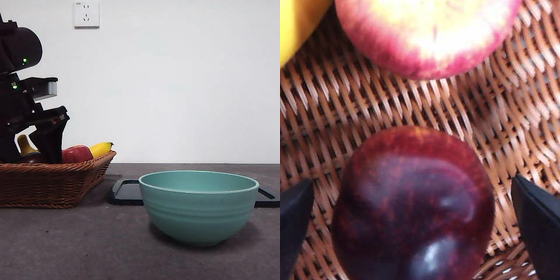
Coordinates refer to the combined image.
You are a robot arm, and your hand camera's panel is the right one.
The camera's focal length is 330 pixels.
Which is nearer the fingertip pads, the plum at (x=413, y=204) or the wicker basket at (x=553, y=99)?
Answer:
plum
